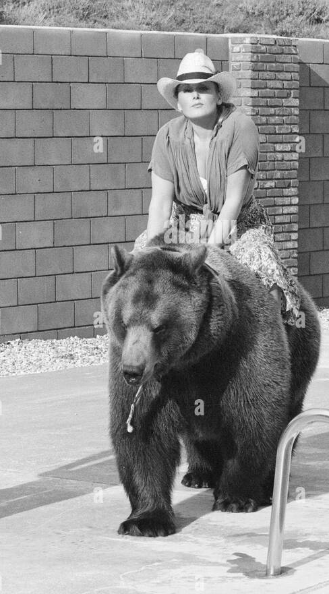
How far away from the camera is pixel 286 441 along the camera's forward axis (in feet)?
16.9

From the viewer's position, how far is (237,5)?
25788 millimetres

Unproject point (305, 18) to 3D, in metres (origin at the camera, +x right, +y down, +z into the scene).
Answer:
(2.85, -5.64, 26.44)

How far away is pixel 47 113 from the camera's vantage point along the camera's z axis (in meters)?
11.3

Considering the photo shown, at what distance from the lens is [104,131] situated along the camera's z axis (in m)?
11.7

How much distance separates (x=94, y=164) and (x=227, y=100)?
17.3 ft

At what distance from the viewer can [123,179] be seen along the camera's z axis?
1191 centimetres

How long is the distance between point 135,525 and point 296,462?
5.69 feet

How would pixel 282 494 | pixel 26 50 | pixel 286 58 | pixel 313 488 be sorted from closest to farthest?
pixel 282 494, pixel 313 488, pixel 26 50, pixel 286 58

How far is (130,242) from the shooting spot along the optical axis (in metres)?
12.0

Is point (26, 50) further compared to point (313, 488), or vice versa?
point (26, 50)

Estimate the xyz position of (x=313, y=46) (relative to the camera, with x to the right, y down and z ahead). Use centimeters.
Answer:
(156, -263, 1366)

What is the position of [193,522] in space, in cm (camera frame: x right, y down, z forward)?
(13, 102, 596)

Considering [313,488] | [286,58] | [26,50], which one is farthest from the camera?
[286,58]

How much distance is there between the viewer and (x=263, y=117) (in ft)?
42.0

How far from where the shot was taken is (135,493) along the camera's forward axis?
5712 millimetres

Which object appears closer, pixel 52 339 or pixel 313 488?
pixel 313 488

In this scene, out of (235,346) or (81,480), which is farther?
(81,480)

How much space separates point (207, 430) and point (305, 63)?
27.7 ft

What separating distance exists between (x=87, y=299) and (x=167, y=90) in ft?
17.9

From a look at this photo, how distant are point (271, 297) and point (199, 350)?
2.26 ft

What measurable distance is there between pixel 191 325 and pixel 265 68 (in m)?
7.79

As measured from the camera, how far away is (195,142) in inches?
247
